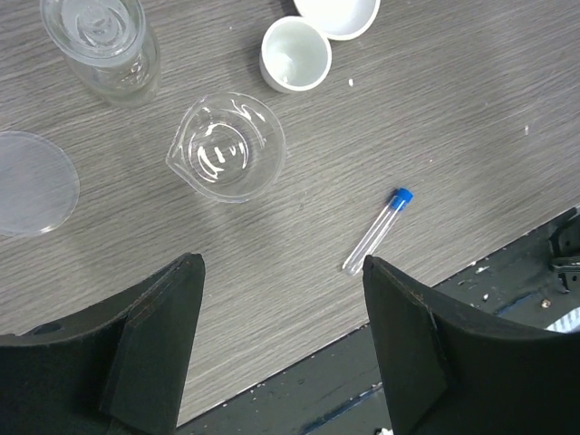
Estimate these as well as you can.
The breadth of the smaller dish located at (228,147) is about 0.077 meters.
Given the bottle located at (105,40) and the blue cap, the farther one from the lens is the blue cap.
